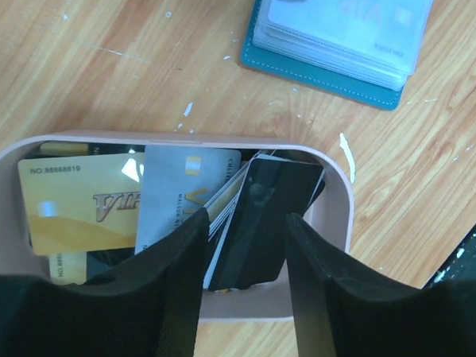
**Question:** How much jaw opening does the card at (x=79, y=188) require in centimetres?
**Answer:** 6.0

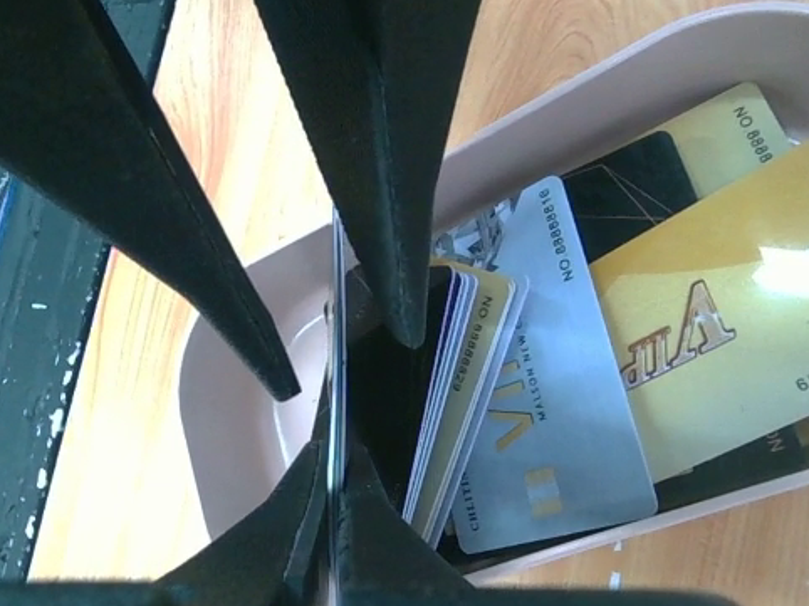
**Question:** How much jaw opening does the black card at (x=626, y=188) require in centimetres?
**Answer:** 2.7

